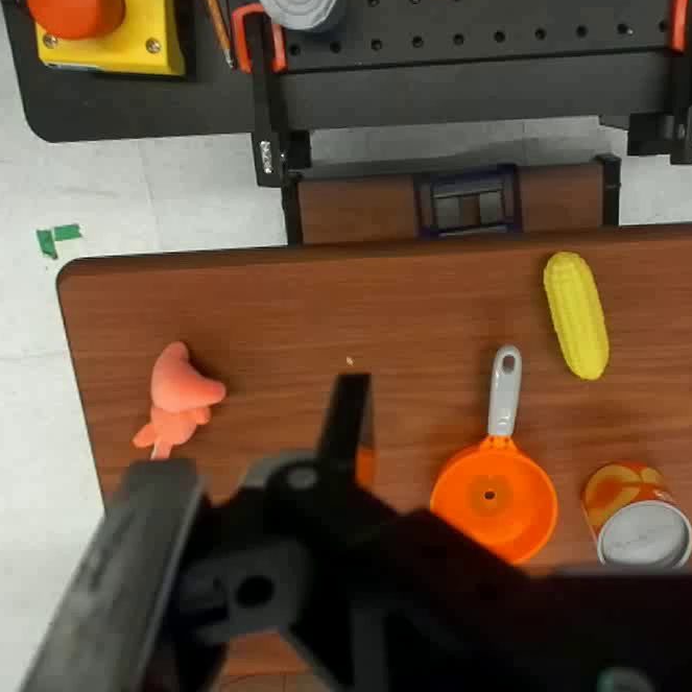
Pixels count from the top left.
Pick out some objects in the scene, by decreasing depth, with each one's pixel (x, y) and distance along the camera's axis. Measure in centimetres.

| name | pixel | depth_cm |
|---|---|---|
| orange strainer | [490, 491] | 56.2 |
| yellow plastic part | [577, 316] | 48.2 |
| black clamp | [277, 148] | 46.9 |

